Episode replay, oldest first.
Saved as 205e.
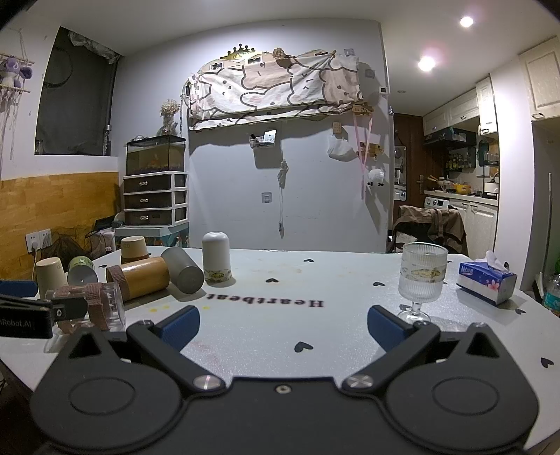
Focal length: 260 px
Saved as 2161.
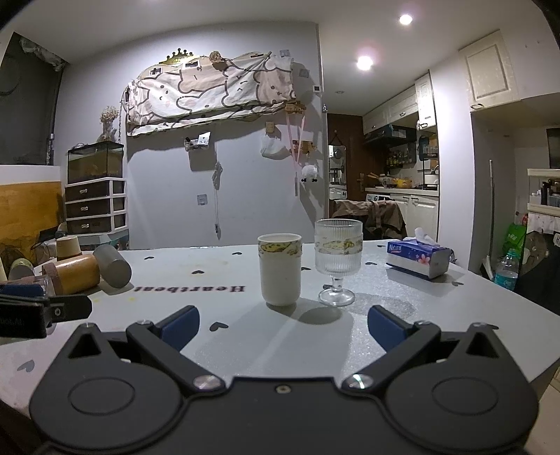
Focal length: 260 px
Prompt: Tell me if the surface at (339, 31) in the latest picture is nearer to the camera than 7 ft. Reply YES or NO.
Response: YES

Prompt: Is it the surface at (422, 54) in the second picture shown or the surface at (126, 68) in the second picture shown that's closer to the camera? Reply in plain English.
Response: Should be the surface at (126, 68) in the second picture shown.

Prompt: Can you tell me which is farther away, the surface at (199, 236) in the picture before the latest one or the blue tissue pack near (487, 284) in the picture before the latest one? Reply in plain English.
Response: The farther one is the surface at (199, 236) in the picture before the latest one.

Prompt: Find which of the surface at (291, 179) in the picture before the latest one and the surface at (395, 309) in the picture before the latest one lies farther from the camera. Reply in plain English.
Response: The surface at (291, 179) in the picture before the latest one is the more distant one.

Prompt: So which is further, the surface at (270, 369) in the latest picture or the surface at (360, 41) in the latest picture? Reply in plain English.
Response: I think the surface at (360, 41) in the latest picture.

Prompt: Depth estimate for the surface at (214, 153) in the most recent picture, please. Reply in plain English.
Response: I'd estimate 4.2 ft.

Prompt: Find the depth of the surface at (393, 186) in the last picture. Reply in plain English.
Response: Close to 9.2 ft.

